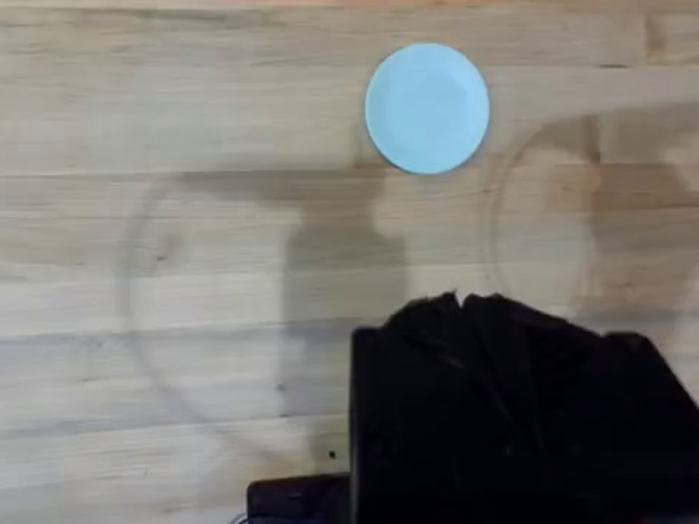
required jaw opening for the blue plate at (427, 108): 0.116 m
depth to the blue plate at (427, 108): 0.480 m
